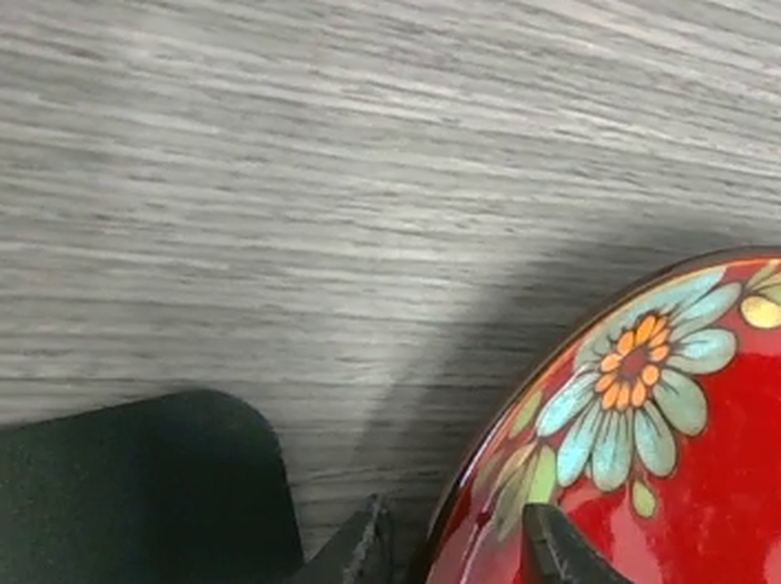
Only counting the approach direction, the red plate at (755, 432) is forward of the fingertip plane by 0.030 m.
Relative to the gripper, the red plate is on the right.
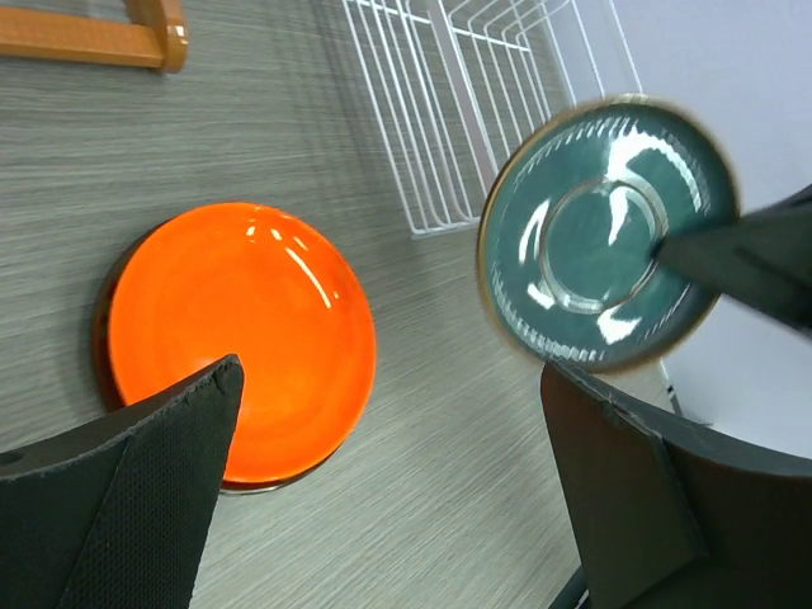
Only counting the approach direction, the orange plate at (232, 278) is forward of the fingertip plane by 0.111 m.
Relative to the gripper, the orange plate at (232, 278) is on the left.
